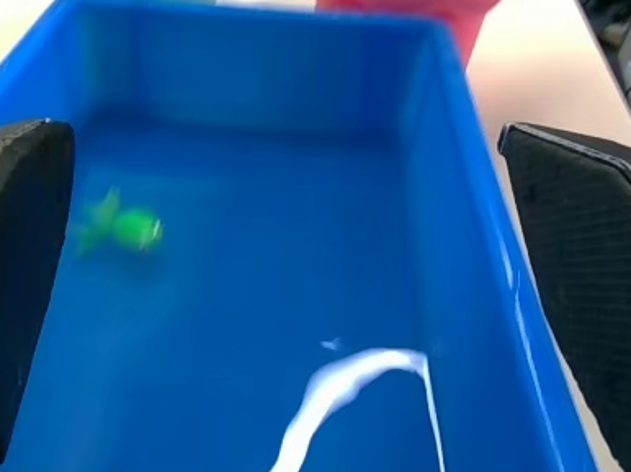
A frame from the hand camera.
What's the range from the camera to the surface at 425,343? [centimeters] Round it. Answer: 25
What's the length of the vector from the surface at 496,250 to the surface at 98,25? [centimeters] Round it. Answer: 23
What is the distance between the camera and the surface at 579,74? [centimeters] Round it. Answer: 47
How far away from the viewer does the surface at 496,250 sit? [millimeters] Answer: 204
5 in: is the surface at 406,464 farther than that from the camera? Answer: Yes.
